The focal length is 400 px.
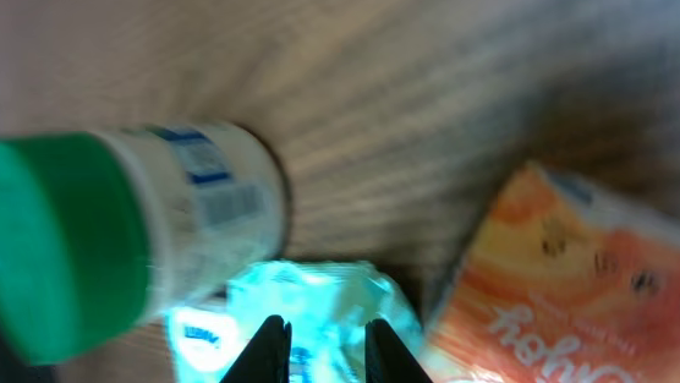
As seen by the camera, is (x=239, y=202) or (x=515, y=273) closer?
(x=515, y=273)

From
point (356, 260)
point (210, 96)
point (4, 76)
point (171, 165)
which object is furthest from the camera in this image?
point (4, 76)

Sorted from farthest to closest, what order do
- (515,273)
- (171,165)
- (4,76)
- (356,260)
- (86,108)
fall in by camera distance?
1. (4,76)
2. (86,108)
3. (356,260)
4. (171,165)
5. (515,273)

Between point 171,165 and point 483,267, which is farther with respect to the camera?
point 171,165

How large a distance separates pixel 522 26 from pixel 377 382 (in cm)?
9.4

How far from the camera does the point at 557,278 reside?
8.0cm

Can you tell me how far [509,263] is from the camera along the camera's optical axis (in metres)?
0.085

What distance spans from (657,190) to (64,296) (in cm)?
14.6

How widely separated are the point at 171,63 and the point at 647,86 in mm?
183

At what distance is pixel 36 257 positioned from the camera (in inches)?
3.92

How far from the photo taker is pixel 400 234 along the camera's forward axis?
0.446ft

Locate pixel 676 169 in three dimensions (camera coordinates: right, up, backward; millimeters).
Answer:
(79, 5, -92)

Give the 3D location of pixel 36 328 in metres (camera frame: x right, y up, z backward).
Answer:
(-0.085, -0.038, -0.110)

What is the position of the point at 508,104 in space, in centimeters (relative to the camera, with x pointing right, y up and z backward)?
(4.7, 2.4, -11.0)

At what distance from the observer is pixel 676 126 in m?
0.091

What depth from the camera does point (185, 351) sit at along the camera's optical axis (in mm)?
171

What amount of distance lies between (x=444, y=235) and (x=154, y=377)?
0.228m

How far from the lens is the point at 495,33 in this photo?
0.355 feet

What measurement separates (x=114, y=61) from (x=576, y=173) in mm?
225

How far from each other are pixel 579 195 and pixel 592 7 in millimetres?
50

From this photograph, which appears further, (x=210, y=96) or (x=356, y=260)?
(x=210, y=96)

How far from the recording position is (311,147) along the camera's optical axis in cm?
15.0

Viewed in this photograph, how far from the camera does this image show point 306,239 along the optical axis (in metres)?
0.160
